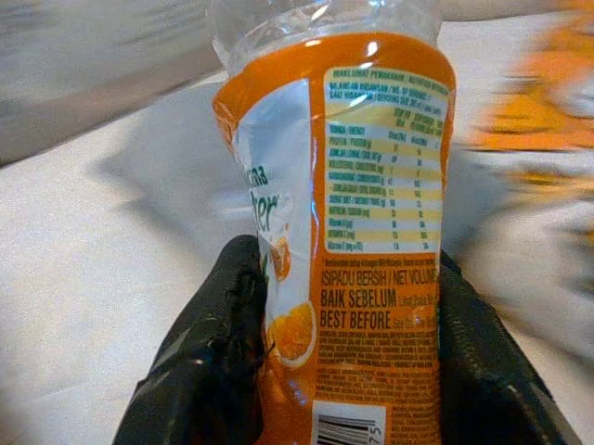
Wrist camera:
Q: Okay, the plastic bottle seen at <357, 196> versus the point at <507, 235>: which one's closer to the camera?
A: The plastic bottle seen at <357, 196>
Q: quick q: the point at <107, 318> farther from cam than the point at <436, 397>?
A: Yes
Q: What's nearer the camera in this picture, the point at <502, 271> or the point at <556, 182>?
A: The point at <502, 271>
